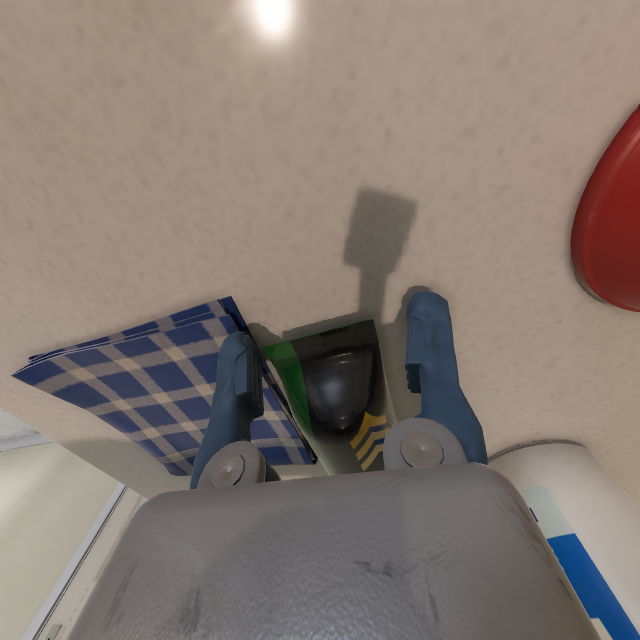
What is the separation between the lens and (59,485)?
1.454 meters

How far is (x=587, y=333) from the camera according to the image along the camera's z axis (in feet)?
0.444

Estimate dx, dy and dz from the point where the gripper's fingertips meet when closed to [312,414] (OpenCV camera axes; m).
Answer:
(-0.008, 0.037, -0.011)

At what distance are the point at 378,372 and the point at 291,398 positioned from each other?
0.043 metres

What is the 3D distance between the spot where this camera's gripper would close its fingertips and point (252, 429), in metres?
0.118

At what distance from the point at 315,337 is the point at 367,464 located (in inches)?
2.61

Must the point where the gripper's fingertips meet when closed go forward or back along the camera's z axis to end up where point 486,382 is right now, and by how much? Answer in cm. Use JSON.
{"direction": "forward", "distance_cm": 3.6}

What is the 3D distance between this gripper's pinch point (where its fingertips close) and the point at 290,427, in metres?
0.098

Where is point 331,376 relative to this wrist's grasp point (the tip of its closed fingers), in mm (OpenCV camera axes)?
(1, 21, -7)

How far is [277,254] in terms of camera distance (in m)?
0.116

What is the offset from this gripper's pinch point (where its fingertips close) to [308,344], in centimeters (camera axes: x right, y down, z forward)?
(-1.0, 0.6, -0.8)

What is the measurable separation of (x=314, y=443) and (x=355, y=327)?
2.25 inches

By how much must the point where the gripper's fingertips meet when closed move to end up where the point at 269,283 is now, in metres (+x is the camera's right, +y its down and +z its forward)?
(-0.029, -0.023, 0.002)

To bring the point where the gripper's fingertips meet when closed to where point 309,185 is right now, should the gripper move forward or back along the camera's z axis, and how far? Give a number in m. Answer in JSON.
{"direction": "back", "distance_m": 0.023}

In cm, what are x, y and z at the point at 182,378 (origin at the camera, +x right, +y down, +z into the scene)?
(-8.8, 3.8, 16.1)

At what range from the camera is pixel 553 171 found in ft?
0.309

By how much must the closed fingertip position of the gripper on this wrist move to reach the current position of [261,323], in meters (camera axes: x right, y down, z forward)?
(-0.037, -0.003, 0.016)

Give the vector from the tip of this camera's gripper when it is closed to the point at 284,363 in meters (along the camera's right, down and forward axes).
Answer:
(-0.021, 0.016, -0.001)

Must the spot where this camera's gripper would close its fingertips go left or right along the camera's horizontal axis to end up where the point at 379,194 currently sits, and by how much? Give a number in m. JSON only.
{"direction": "right", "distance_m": 0.020}

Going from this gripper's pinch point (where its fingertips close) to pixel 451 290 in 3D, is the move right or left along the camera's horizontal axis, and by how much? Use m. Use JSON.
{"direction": "right", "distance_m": 0.061}
